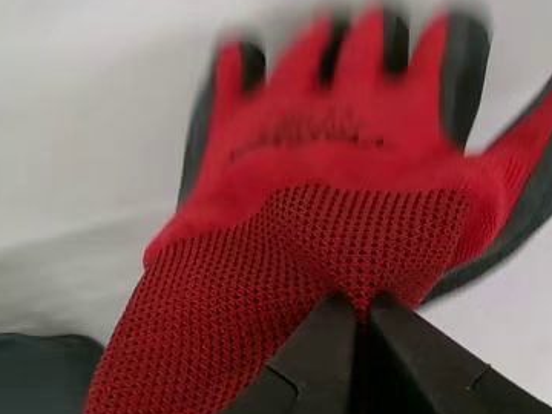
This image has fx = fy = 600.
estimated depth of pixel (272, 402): 64 mm
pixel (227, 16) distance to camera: 251 mm
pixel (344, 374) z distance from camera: 70 mm
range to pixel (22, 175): 245 mm
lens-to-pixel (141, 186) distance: 243 mm
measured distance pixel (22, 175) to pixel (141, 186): 49 mm
